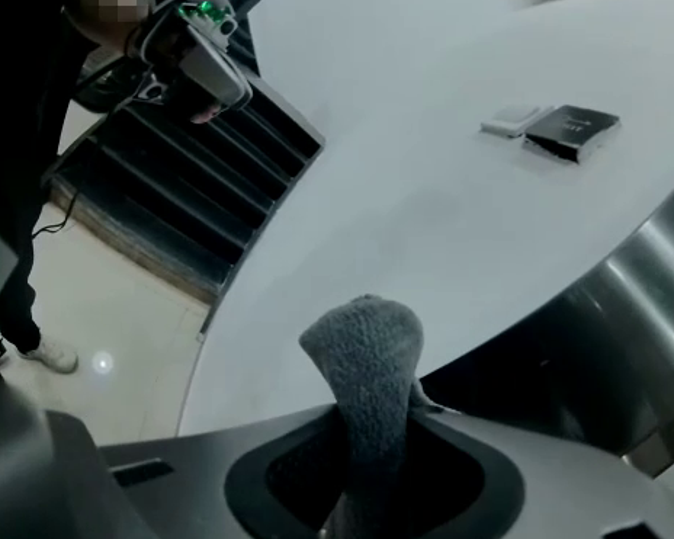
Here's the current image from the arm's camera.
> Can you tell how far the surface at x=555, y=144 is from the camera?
approximately 15 cm
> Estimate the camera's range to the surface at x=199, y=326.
approximately 107 cm
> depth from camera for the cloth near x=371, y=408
approximately 8 cm
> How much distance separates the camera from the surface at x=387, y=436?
approximately 7 cm
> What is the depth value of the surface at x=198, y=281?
approximately 111 cm
